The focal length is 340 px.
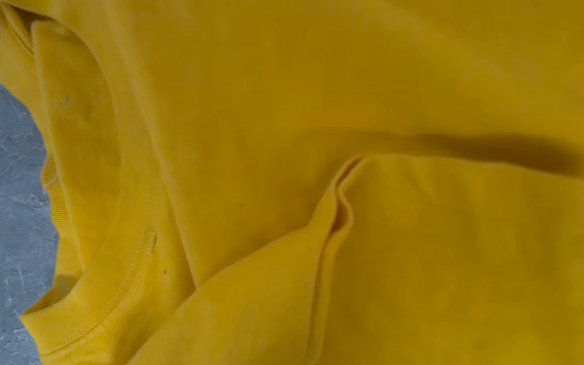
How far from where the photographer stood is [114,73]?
136 millimetres

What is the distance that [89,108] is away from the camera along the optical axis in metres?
0.142

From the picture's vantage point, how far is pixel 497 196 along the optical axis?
0.103 m

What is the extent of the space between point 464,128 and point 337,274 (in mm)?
55

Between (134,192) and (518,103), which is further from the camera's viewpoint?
(134,192)

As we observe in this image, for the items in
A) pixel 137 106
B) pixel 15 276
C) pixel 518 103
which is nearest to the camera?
pixel 518 103

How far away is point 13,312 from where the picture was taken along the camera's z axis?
6.83 inches

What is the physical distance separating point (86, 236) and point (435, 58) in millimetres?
148

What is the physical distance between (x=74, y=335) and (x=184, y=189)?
3.54 inches

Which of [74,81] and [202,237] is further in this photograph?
[74,81]

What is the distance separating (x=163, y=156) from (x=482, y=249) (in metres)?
0.106

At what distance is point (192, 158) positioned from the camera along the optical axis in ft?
0.381

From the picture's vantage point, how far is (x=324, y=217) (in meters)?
0.109

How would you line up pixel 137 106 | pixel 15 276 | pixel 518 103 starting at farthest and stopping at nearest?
pixel 15 276
pixel 137 106
pixel 518 103

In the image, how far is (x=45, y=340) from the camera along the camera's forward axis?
5.42 inches

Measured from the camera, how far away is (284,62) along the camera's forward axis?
0.376ft

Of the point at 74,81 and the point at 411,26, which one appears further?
the point at 74,81

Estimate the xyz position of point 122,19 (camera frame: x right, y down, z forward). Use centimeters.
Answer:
(-6.2, -5.5, 12.0)

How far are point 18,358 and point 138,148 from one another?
0.158 m

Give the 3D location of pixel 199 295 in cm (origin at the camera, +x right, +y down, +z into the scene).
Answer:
(-3.1, 3.6, 10.7)

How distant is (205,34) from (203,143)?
0.035m

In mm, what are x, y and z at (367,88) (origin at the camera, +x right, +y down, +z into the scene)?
(22, -26, 111)

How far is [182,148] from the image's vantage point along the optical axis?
4.58 inches
